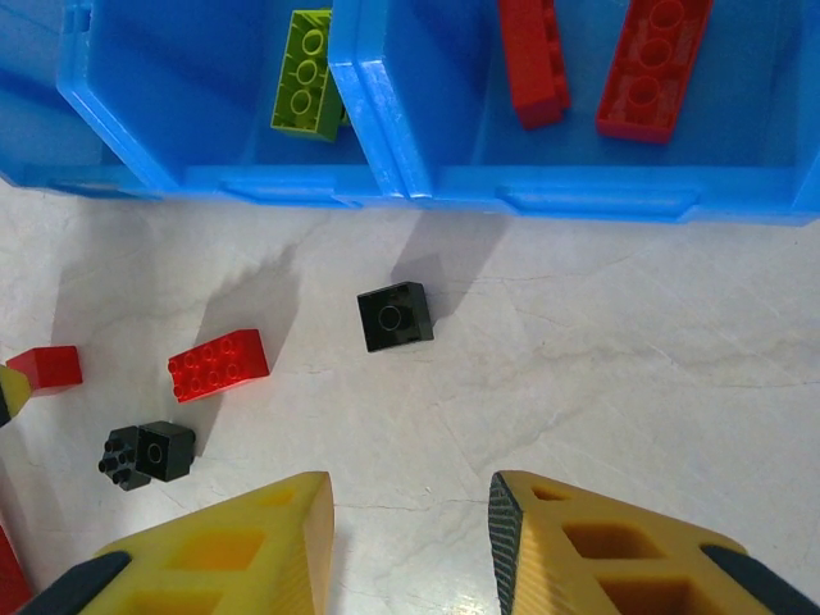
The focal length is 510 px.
1. From the camera's angle, does the square black brick at (393, 313) head right if it's pushed at the red lego at (661, 35)?
yes
2. Suppose a light puff of air blows the red lego at (661, 35) slightly toward the camera's right. Do the red lego at (661, 35) and the square black brick at (393, 313) end up further apart or closer together?
further apart
3. Treating the image as a 2D array with row 0 at the bottom, is the red lego at (661, 35) in a higher-numbered row than the square black brick at (393, 313)?
yes
